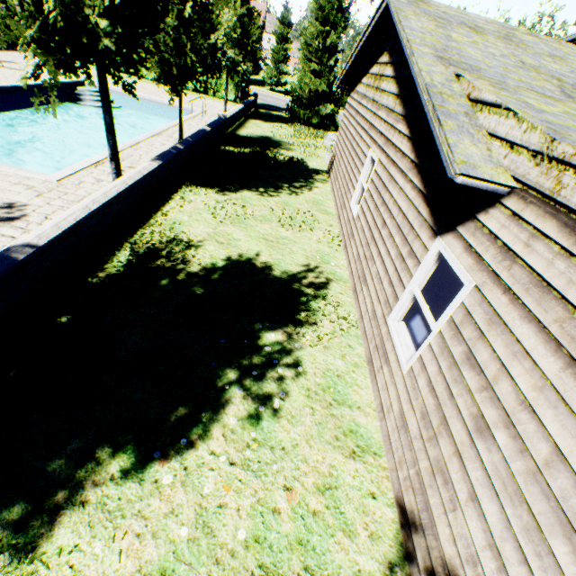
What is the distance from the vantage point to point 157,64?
10945mm

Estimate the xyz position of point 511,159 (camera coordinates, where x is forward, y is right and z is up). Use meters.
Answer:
(2.76, 2.14, 1.23)

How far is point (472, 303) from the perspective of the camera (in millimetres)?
2969

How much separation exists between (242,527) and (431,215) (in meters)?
4.49

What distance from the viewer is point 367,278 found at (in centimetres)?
604

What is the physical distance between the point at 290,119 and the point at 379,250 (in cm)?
2378

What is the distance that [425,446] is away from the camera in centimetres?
323

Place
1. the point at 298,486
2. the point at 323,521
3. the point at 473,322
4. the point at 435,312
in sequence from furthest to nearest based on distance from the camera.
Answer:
1. the point at 435,312
2. the point at 298,486
3. the point at 323,521
4. the point at 473,322

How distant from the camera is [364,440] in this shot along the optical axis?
13.5 ft

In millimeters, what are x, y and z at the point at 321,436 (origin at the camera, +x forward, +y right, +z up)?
(4031, 472, -2072)

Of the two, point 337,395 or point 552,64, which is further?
point 552,64

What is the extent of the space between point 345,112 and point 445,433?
45.0 ft

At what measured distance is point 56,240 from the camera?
16.3ft

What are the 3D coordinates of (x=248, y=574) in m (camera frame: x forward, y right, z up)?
(2.81, -0.38, -2.80)

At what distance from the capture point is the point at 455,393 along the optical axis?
2.94 metres

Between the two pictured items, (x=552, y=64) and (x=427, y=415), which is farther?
(x=552, y=64)

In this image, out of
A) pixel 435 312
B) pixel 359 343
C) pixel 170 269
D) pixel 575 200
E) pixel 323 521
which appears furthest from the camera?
pixel 435 312

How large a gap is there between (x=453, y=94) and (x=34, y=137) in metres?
19.5

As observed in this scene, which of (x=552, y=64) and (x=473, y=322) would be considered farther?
(x=552, y=64)

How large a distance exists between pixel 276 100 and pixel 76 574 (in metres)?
39.3

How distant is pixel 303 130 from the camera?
21.7 metres

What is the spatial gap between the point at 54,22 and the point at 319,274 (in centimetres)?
713

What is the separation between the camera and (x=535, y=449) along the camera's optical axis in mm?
2070
